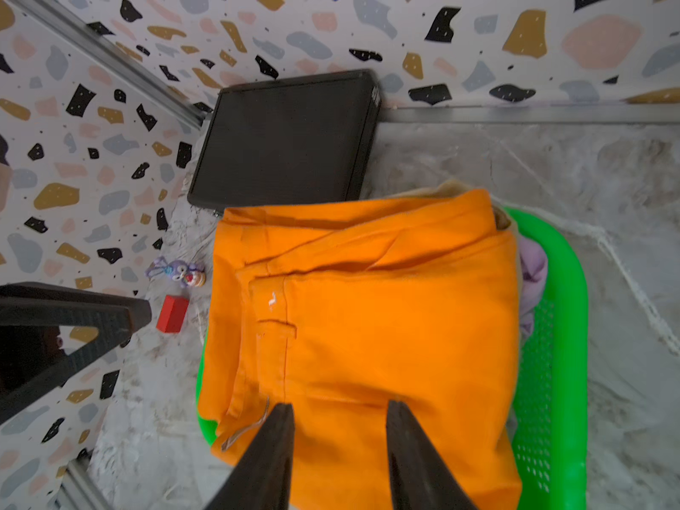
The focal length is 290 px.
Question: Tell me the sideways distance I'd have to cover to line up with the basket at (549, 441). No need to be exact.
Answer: right 15 cm

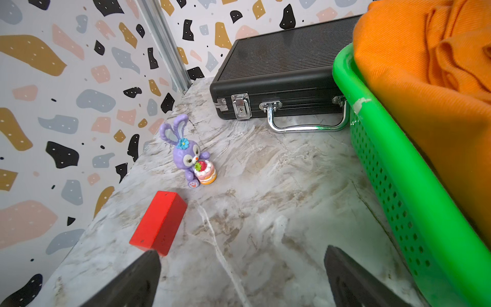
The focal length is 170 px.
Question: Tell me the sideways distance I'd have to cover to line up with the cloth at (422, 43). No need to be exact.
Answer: right 15 cm

